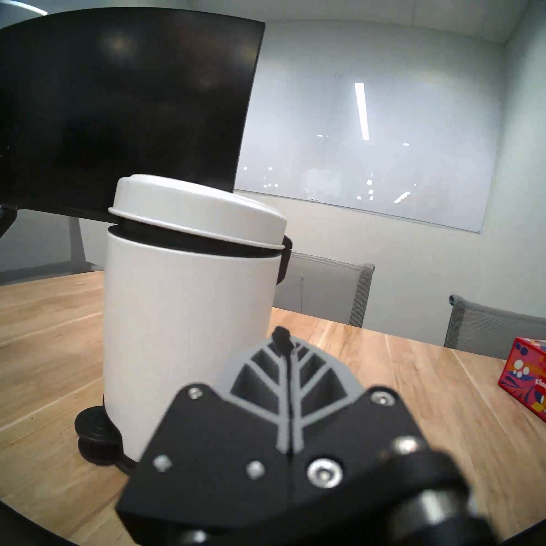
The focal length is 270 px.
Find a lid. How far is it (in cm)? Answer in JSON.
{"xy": [169, 203], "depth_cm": 18.0}
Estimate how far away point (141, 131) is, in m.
0.386
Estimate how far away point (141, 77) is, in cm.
36.1
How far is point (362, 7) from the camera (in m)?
1.954
